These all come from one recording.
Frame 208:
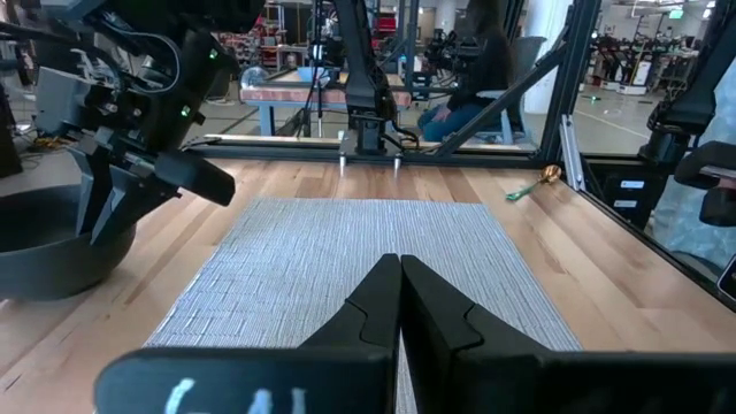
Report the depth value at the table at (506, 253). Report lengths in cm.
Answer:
Roughly 45.4 centimetres
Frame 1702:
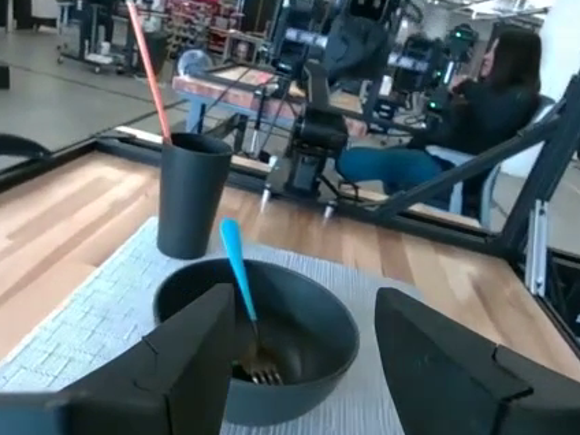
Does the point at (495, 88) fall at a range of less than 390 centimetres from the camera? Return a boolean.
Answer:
True
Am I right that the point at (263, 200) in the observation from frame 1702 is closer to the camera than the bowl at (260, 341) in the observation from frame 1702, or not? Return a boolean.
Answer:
False
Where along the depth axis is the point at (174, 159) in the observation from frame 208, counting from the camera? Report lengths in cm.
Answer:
Roughly 29.2 centimetres
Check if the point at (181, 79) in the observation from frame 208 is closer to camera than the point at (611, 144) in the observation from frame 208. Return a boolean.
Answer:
True
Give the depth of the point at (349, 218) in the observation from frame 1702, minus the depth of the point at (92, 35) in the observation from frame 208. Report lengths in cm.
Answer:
47.1 centimetres
